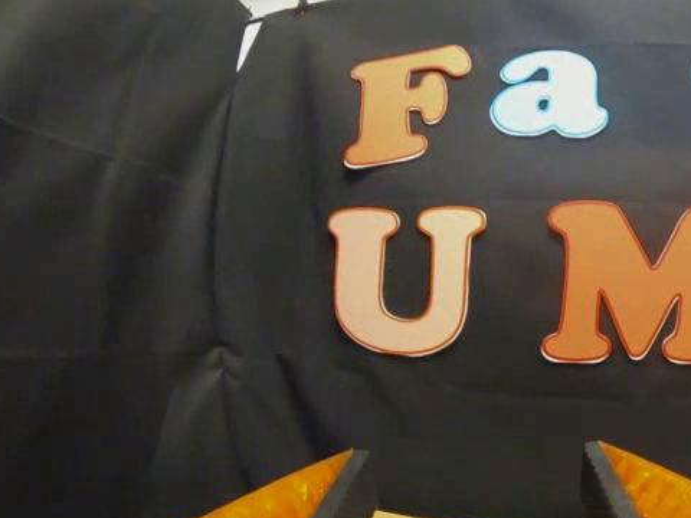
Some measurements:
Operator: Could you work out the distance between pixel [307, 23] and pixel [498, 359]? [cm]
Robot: about 101.7cm
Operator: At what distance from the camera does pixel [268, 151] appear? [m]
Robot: about 1.007m
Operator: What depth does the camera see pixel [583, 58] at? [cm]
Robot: about 69.7cm
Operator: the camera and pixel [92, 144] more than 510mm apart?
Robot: yes
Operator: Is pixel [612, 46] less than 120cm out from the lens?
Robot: yes
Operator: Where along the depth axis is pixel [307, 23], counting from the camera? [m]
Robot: about 1.051m
